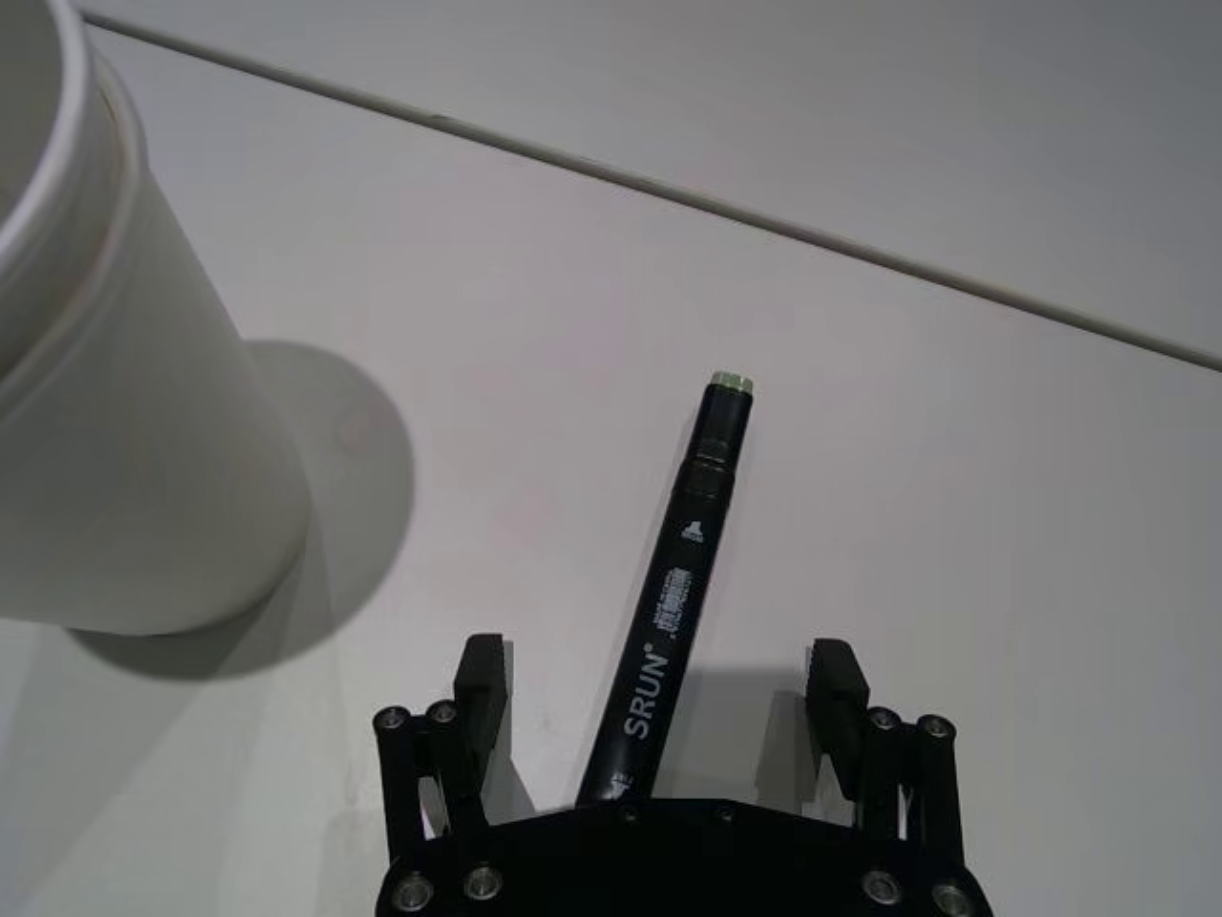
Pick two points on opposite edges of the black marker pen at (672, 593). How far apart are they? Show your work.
Actual span ≈ 1.4 cm
Endpoints: (644, 585), (701, 602)
Apparent span = √((701 − 644)² + (602 − 585)²) = 59 px
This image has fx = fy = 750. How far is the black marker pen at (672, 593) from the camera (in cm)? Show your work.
Distance = focal length × actual span ÷ apparent span = 750 × 1.4 ÷ 59 = 17.8 cm
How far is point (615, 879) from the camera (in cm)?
10.2
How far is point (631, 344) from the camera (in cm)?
22.9
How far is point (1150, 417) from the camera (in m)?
0.23
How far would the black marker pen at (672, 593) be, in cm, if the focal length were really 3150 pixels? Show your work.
Distance = focal length × actual span ÷ apparent span = 3150 × 1.4 ÷ 59 = 74.7 cm
